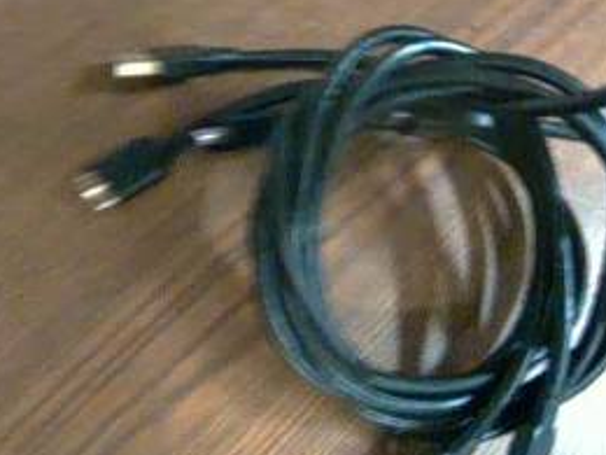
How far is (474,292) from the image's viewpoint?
0.257 metres

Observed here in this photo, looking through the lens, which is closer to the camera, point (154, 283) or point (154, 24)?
point (154, 283)

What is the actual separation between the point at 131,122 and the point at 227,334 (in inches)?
2.96

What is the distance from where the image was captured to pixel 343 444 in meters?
0.228

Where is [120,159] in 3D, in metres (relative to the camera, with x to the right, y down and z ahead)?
(-0.057, -0.021, 0.234)

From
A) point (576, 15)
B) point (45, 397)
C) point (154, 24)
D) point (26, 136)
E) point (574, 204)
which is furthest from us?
point (576, 15)

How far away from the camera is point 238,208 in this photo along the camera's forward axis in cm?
24.4

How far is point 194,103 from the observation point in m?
0.252

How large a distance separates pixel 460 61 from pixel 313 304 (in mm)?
84

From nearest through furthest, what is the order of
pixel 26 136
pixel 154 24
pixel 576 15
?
pixel 26 136 < pixel 154 24 < pixel 576 15

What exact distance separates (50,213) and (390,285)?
4.32 inches

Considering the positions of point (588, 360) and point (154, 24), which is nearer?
point (588, 360)

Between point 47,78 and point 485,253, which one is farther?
point 485,253

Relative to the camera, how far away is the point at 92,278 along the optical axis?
0.224 meters

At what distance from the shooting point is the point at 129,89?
24.7cm

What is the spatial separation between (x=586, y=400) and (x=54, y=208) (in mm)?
183

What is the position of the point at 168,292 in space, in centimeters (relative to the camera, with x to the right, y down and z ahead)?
(-4.1, 2.0, 22.9)

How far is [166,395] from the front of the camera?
21.9 cm

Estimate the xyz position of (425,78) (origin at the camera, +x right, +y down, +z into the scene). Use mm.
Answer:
(36, -44, 225)

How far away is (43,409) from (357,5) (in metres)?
0.179

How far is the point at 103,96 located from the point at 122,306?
70 millimetres

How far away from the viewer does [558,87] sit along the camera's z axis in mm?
228

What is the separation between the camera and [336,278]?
245 millimetres
